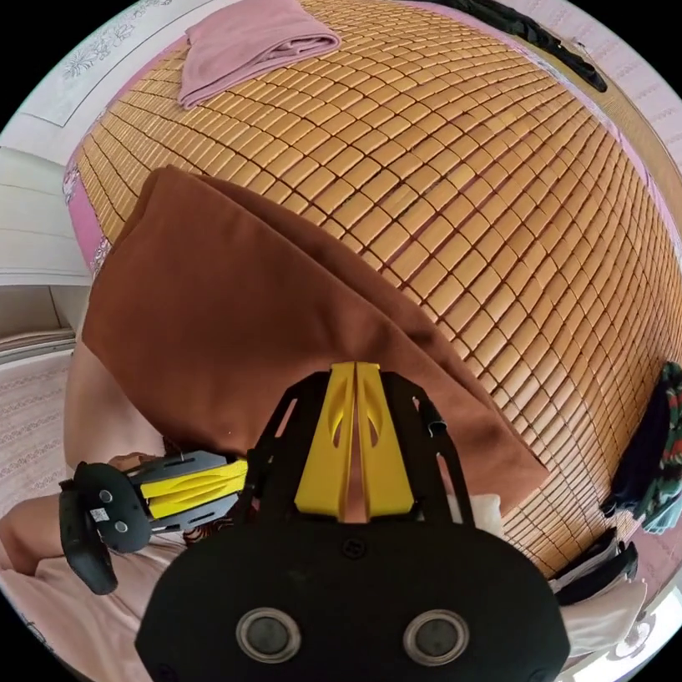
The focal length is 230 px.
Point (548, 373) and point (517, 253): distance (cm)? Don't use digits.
Thirteen centimetres.
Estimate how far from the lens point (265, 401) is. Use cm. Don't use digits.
Eighteen centimetres.
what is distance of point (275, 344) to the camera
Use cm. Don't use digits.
Eighteen centimetres.
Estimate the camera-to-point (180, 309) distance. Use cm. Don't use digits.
Eighteen centimetres.
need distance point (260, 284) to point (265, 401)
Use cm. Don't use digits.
Nine centimetres.
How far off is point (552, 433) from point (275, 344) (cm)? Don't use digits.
Thirty-one centimetres.
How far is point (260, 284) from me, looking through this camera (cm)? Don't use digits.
Seventeen centimetres.
